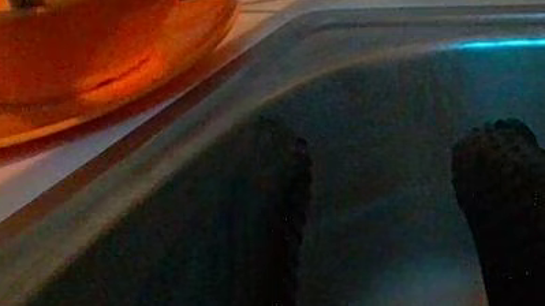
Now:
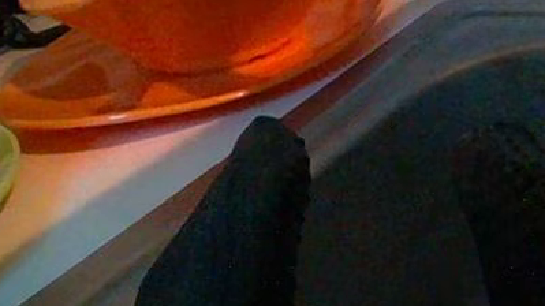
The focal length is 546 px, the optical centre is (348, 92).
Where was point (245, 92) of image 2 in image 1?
[83, 118]
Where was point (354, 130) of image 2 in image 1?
[188, 149]
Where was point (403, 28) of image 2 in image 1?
[256, 44]
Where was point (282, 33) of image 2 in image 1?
[128, 56]
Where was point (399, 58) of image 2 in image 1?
[246, 74]
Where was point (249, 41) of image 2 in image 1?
[91, 66]
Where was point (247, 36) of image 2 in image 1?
[88, 61]
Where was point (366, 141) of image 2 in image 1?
[202, 159]
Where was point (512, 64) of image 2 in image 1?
[353, 74]
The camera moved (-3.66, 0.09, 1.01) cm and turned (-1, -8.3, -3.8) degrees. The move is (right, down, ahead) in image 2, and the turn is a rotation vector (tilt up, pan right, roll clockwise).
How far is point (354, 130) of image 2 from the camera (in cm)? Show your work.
Same point in image 1: (188, 149)
Lens distortion: small
Without the rotation = (188, 149) rotated by (1, 8.3, 3.8) degrees = (268, 130)
Shift in x = 268 - 354 = -86 px
Pixels from centre = 268 - 348 = -80 px
Depth = (focal length * move right - pixels from centre * move ahead) / shift = (546 * (-3.66) - (-80) * 1.01) / (-86) = (-1998.36 - (-80.8)) / (-86) = -1917.56 / (-86) = 22.3 cm
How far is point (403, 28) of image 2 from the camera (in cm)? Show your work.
Same point in image 1: (256, 44)
Lens distortion: small
Without the rotation = (256, 44) rotated by (1, 8.3, 3.8) degrees = (339, 32)
Shift in x = 339 - 403 = -64 px
Pixels from centre = 339 - 348 = -9 px
Depth = (focal length * move right - pixels from centre * move ahead) / shift = (546 * (-3.66) - (-9) * 1.01) / (-64) = (-1998.36 - (-9.09)) / (-64) = -1989.27 / (-64) = 31.1 cm
